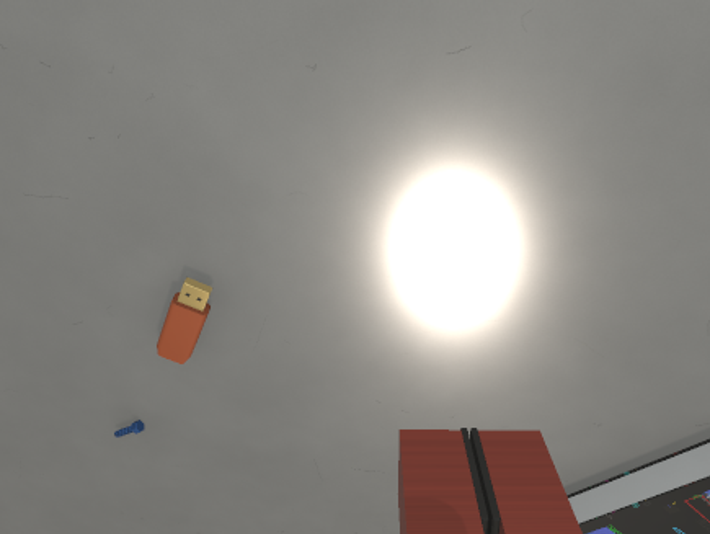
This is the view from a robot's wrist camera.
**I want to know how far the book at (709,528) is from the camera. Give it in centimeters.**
29.8 centimeters

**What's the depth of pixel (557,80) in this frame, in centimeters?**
19.3 centimeters

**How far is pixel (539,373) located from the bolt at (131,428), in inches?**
8.6 inches

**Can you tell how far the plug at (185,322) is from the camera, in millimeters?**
266 millimeters

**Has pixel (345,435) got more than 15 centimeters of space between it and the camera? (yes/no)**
yes

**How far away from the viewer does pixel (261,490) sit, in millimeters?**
359 millimeters

